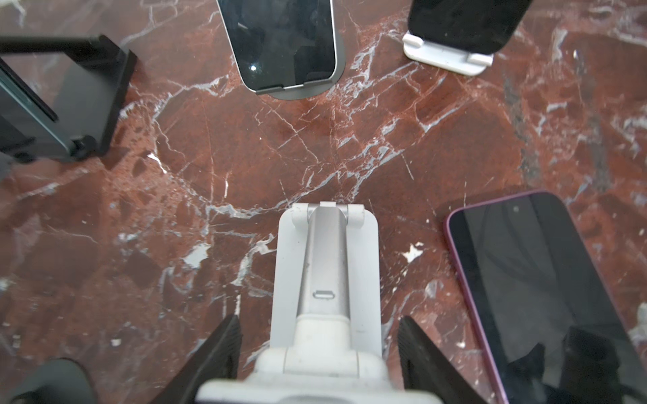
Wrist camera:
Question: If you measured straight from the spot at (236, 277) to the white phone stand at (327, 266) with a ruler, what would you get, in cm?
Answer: 9.2 cm

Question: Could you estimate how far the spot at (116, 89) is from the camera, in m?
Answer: 0.222 m

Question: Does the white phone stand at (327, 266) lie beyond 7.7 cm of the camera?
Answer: yes

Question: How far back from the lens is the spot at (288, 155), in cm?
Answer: 18.5 cm

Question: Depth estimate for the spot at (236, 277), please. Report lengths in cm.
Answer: 16.4 cm

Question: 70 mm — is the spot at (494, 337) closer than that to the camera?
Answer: no

